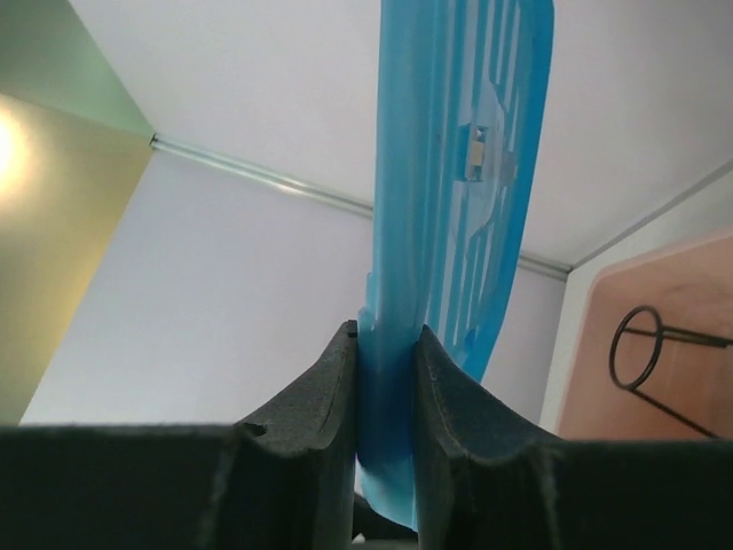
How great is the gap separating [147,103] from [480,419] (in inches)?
41.64

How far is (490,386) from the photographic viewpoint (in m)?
1.009

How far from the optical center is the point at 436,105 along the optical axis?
11.1cm

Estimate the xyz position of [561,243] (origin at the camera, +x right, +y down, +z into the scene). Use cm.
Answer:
(38.6, -6.2, 95.6)

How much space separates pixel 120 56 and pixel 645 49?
78.9 centimetres

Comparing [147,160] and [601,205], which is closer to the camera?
[601,205]

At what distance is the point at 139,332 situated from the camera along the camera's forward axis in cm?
99.5

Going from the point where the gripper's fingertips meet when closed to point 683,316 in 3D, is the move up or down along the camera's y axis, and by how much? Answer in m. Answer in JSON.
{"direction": "down", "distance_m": 0.028}

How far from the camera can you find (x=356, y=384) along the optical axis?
11.5 centimetres

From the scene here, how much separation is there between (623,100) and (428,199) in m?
0.578

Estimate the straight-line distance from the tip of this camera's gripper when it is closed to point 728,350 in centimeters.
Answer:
50.4

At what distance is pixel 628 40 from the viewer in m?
0.497

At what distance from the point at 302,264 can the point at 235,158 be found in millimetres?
269

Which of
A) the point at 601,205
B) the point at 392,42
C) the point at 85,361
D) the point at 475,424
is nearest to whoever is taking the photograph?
the point at 475,424

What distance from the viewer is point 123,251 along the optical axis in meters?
1.035

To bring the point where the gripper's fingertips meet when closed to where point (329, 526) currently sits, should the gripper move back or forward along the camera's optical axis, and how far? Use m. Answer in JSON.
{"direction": "back", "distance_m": 0.090}

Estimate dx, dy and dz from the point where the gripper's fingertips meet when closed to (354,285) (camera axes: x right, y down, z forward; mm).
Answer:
(-30, 6, 887)

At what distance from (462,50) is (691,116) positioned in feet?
1.919

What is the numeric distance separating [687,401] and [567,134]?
1.217 ft

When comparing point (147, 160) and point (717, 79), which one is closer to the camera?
point (717, 79)

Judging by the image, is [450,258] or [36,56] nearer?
[450,258]

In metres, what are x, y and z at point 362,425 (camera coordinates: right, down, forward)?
(-0.001, 0.037, 0.122)

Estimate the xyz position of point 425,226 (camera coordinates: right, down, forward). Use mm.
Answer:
(14, -11, 115)

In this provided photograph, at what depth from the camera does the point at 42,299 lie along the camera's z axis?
49.24 inches

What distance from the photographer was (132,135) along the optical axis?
133.3 cm

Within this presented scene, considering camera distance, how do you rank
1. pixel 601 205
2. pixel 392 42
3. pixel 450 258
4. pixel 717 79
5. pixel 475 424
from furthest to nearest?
pixel 601 205 > pixel 717 79 > pixel 450 258 > pixel 392 42 > pixel 475 424

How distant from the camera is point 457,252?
0.149m
